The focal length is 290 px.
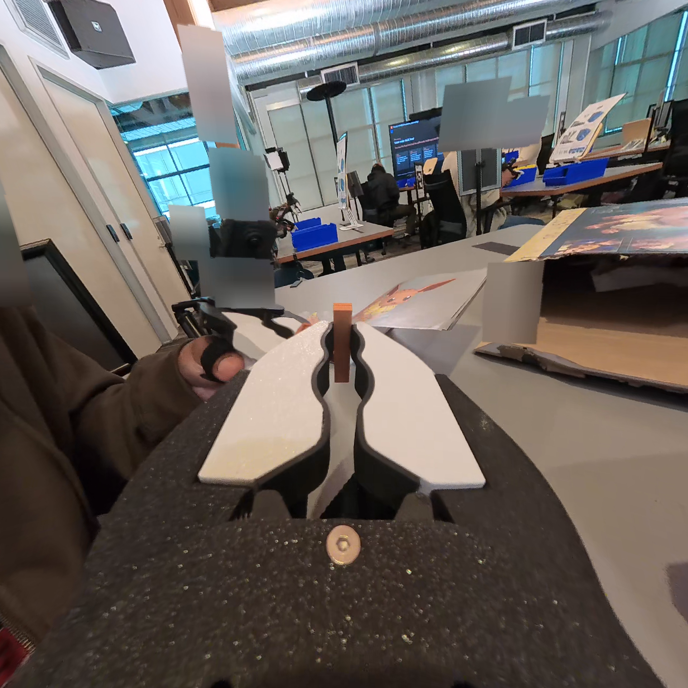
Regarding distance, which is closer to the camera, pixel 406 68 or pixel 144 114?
pixel 144 114

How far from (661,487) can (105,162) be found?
13.944 feet

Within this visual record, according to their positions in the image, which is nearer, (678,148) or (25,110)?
(25,110)

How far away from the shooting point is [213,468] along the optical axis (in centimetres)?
6.5

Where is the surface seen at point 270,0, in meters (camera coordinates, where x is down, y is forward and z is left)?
(-3.941, 3.309, 0.848)

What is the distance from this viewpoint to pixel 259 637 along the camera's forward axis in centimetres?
4.0

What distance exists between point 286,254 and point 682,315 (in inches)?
68.27

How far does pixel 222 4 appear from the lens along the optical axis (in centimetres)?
360.3

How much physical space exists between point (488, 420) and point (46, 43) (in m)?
4.33

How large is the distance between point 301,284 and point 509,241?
498mm

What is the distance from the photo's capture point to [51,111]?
2.30 meters

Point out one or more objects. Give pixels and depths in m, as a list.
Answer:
- opened cardboard box (610,297): 0.348 m
- grey table (520,428): 0.219 m
- flat orange-brown brick (342,342): 0.130 m
- cartoon animal (399,297): 0.329 m

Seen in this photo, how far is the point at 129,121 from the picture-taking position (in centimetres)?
386.4

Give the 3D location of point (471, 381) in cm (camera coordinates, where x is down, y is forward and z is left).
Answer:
(3.6, 27.6, -12.2)

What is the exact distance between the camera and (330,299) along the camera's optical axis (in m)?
0.58

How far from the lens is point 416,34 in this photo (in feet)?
13.29

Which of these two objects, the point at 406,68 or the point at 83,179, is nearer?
the point at 83,179

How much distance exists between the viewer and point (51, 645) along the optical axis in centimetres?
4.2
